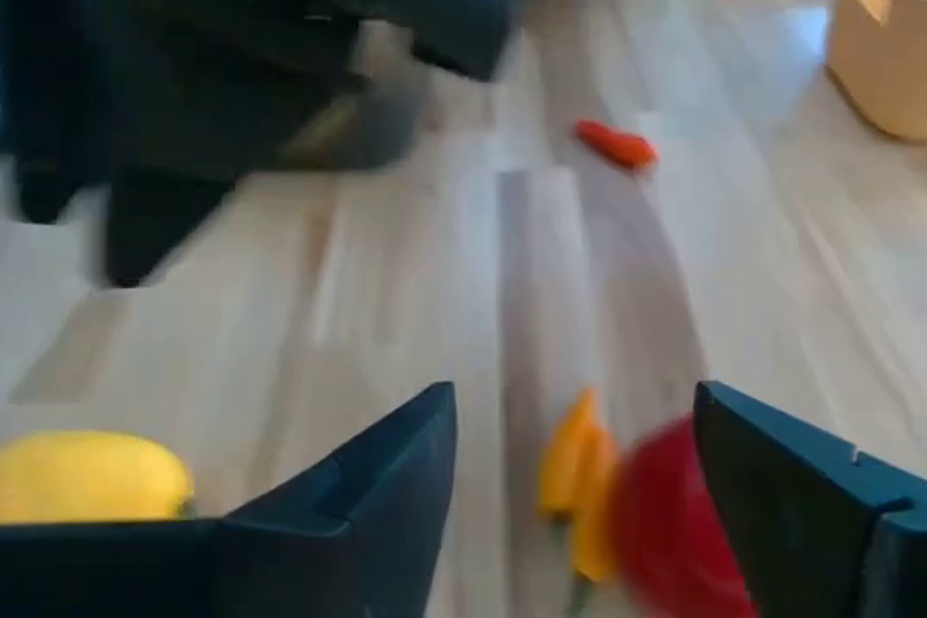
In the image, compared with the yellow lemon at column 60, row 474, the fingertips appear higher.
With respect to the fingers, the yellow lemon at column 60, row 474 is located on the left.
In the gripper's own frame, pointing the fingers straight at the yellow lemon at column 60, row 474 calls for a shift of 0.158 m left and 0.052 m down.
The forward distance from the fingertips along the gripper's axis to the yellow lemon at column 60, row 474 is 0.046 m.
